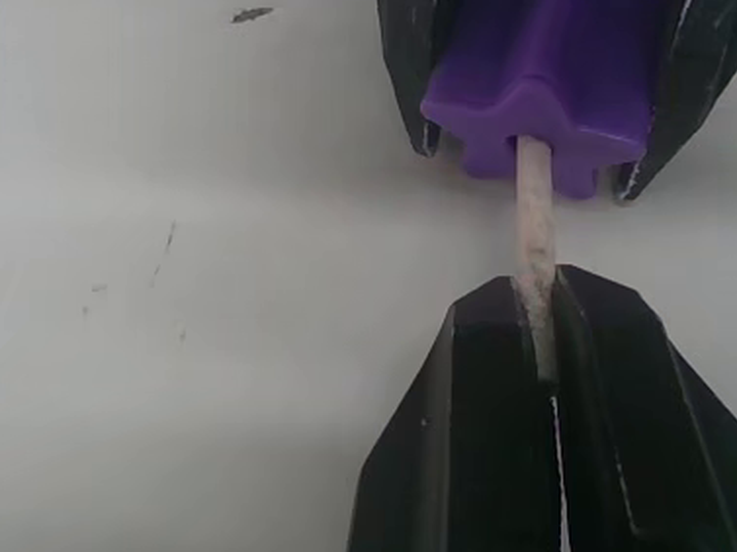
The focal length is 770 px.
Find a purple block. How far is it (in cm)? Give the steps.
Pixel: (556, 59)
Endpoints: (453, 34), (655, 79)
Apparent size = √((655 − 453)² + (79 − 34)²) = 207 px
Physical size ≈ 3.0 cm
Depth = focal length × physical size ÷ apparent size = 770 × 3.0 ÷ 207 = 11.2 cm
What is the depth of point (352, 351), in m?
0.116
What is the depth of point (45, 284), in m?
0.123
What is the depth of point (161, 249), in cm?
12.4
